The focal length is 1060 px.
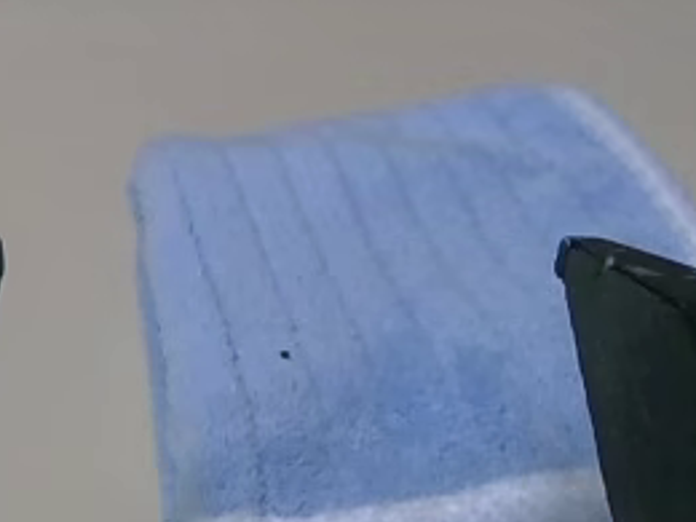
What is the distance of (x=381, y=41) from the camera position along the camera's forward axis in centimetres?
41.1

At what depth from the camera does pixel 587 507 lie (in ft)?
0.63

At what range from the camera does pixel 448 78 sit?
39.0 centimetres

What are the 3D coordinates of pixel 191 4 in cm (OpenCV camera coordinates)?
(-6.3, -10.5, 42.5)

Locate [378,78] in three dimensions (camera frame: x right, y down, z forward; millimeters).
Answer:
(11, -66, 386)

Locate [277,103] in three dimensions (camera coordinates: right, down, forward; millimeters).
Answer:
(-25, -55, 366)

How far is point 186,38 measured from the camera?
39.8cm

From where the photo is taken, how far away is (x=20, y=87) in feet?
1.17

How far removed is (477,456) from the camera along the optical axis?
0.628 feet

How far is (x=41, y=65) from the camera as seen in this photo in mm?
371

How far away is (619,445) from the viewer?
11.7 cm

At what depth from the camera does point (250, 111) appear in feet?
1.18
